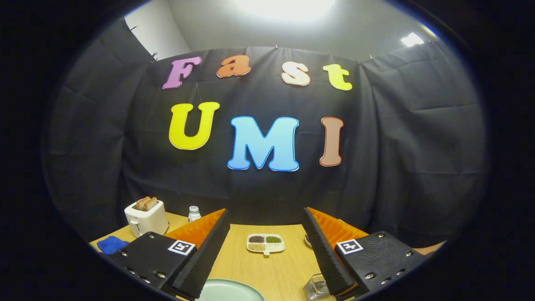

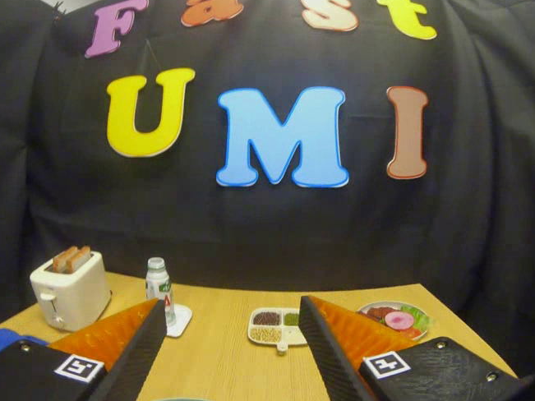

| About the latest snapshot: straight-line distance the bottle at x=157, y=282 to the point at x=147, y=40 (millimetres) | 734 |
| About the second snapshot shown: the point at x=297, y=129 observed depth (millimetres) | 627 |
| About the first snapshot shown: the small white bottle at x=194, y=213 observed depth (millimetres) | 465 |
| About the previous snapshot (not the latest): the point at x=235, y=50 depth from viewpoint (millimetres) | 648 |
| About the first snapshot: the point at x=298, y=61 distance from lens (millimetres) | 676 |
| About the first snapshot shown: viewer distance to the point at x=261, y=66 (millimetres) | 658 |
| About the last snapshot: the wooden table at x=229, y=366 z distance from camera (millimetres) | 426 |
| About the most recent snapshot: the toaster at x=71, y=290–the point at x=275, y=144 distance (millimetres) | 604 |
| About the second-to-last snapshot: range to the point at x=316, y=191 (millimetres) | 698 |
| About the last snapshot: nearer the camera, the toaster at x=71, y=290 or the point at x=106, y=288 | toaster at x=71, y=290 |
